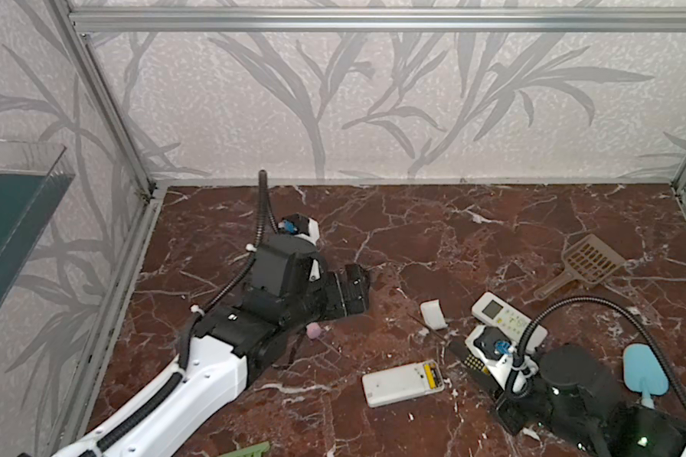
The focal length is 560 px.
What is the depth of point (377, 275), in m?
1.095
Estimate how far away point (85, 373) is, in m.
1.010
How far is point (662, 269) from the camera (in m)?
1.106
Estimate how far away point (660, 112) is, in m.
1.163
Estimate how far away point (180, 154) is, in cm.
123.2
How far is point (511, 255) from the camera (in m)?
1.130
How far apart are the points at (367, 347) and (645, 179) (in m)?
0.768
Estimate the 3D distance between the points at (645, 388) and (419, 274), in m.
0.437
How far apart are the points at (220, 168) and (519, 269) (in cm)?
68.9
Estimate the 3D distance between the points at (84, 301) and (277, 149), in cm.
48.0
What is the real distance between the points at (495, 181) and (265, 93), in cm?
53.1
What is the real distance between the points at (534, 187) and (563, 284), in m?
0.279
